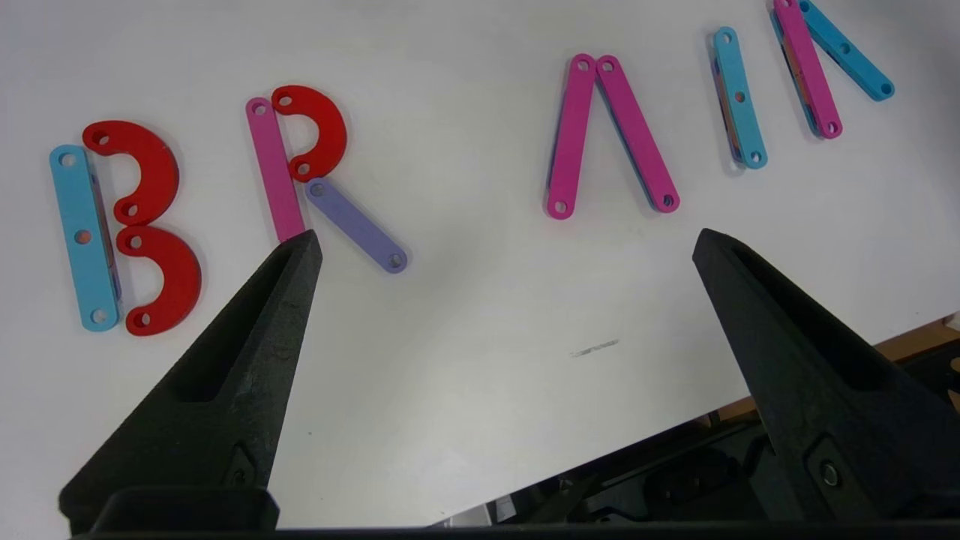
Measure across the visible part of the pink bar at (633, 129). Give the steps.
Real size: about 13.2 cm
Edges: (601, 57), (670, 211)
Size in the image = sqrt((670 - 601)^2 + (211 - 57)^2) = 169 px
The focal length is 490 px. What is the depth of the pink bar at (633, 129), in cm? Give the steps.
Distance from the camera = focal length * real size / size in the image = 490 * 13.2 / 169 = 38.3 cm
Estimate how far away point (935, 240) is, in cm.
41.1
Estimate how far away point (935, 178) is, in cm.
41.9
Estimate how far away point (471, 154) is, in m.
0.358
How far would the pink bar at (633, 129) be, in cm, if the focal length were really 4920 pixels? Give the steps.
Distance from the camera = focal length * real size / size in the image = 4920 * 13.2 / 169 = 384.3 cm
